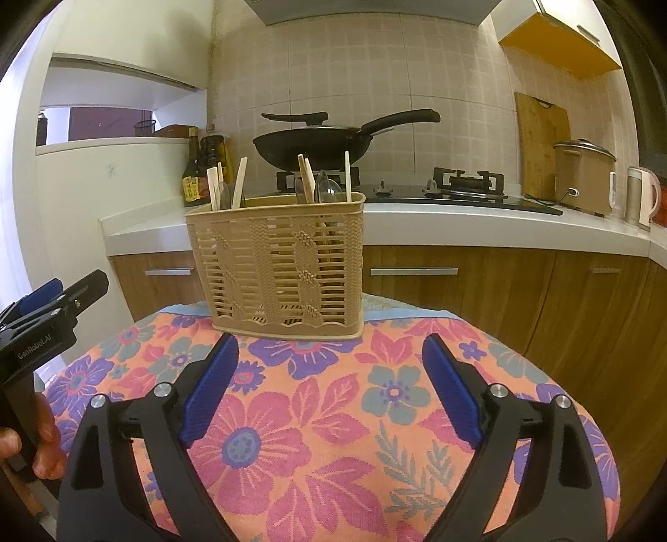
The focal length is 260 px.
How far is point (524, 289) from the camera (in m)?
0.389
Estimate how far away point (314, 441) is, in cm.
16.1
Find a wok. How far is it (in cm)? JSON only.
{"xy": [318, 141], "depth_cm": 51.3}
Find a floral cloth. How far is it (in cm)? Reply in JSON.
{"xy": [325, 441], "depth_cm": 16.1}
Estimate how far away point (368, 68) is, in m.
0.732
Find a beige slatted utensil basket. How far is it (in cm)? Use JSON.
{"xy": [279, 266], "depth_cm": 24.3}
